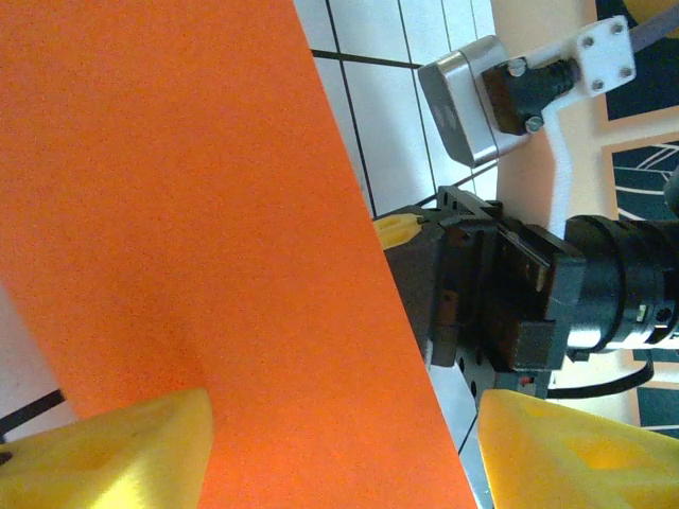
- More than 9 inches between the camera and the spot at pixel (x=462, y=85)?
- Nope.
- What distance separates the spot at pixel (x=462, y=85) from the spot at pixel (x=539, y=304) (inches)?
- 3.1 inches.
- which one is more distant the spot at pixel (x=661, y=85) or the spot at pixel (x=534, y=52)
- The spot at pixel (x=661, y=85).
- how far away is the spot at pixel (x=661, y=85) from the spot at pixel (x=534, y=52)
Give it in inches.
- 20.5 inches.
